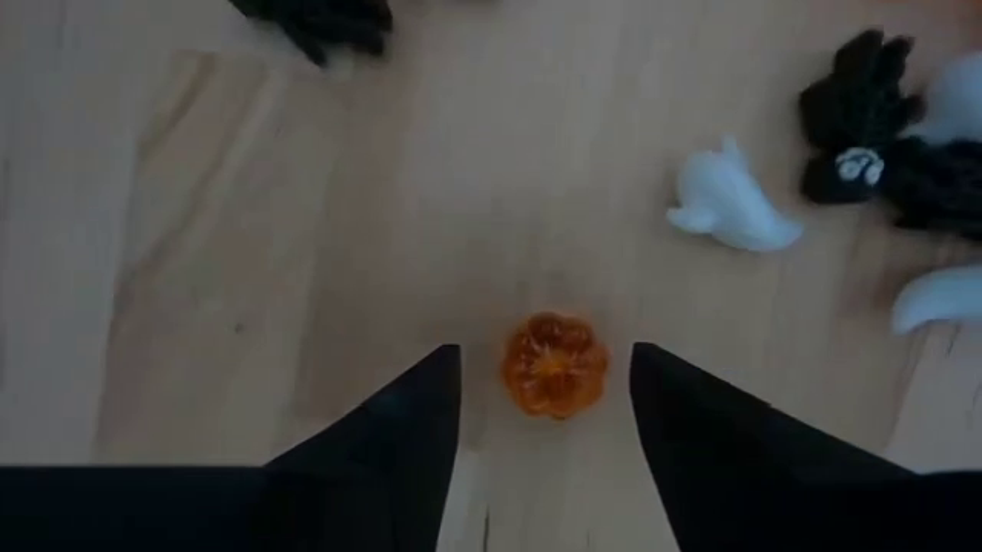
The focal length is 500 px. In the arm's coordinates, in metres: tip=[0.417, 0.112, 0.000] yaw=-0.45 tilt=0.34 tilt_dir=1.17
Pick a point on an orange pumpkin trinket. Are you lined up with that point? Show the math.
Orange pumpkin trinket: pixel (554, 368)
Where the gripper would land: (542, 362)
Gap right in the image ≈ 0.003 m
Gap up in the image ≈ -0.001 m
Image right, in the arm's axes = (cos(yaw), sin(yaw)) = (cos(-0.45), sin(-0.45)) = (0.900, -0.435)
Image up, in the arm's axes = (-sin(yaw), cos(yaw)) = (0.435, 0.900)
Move = gap right × image right + gap up × image up = 0.003 × (0.900, -0.435) + (-0.001) × (0.435, 0.900) = (0.002, -0.002) m
New position = tip + move = (0.417, 0.112) + (0.002, -0.002) = (0.419, 0.110) m
Distance to move = √(0.002² + (-0.002)²) = 0.003 m
Lined up (within 0.02 m)? 0.003 < 0.02, so yes
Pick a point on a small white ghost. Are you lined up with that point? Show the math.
Small white ghost: pixel (728, 209)
Where the gripper would land: (542, 362)
Gap right in the image ≈ 0.038 m
Gap up in the image ≈ 0.033 m
Image right, in the arm's axes = (cos(yaw), sin(yaw)) = (cos(-0.45), sin(-0.45)) = (0.900, -0.435)
Image up, in the arm's axes = (-sin(yaw), cos(yaw)) = (0.435, 0.900)
Move = gap right × image right + gap up × image up = 0.038 × (0.900, -0.435) + 0.033 × (0.435, 0.900) = (0.049, 0.013) m
New position = tip + move = (0.417, 0.112) + (0.049, 0.013) = (0.466, 0.125) m
Distance to move = √(0.049² + 0.013²) = 0.051 m
Lined up (within 0.02 m)? 0.051 ≥ 0.02, so no
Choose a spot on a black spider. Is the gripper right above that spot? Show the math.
Black spider: pixel (322, 23)
Where the gripper would land: (542, 362)
Gap right in the image ≈ -0.046 m
Gap up in the image ≈ 0.071 m
Image right, in the arm's axes = (cos(yaw), sin(yaw)) = (cos(-0.45), sin(-0.45)) = (0.900, -0.435)
Image up, in the arm's axes = (-sin(yaw), cos(yaw)) = (0.435, 0.900)
Move = gap right × image right + gap up × image up = -0.046 × (0.900, -0.435) + 0.071 × (0.435, 0.900) = (-0.011, 0.084) m
New position = tip + move = (0.417, 0.112) + (-0.011, 0.084) = (0.406, 0.196) m
Distance to move = √((-0.011)² + 0.084²) = 0.085 m
Lined up (within 0.02 m)? 0.085 ≥ 0.02, so no
